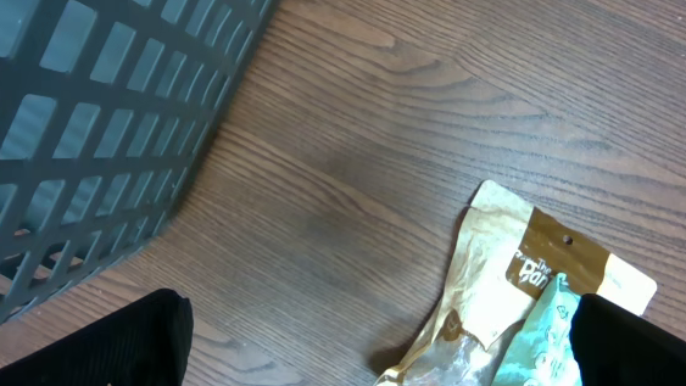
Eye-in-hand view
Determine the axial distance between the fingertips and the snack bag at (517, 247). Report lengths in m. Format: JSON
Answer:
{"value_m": 0.166}
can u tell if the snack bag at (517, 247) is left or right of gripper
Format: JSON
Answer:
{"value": "right"}
